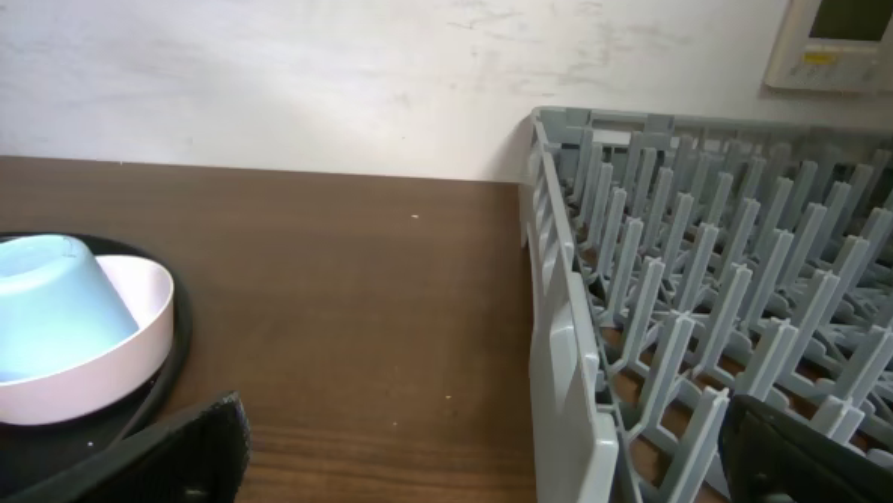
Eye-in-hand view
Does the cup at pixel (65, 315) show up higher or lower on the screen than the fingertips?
Higher.
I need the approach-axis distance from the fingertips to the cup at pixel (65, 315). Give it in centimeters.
14.9 cm.
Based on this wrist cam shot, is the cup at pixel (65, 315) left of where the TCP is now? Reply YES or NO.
YES.
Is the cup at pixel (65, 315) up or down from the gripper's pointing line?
Down.
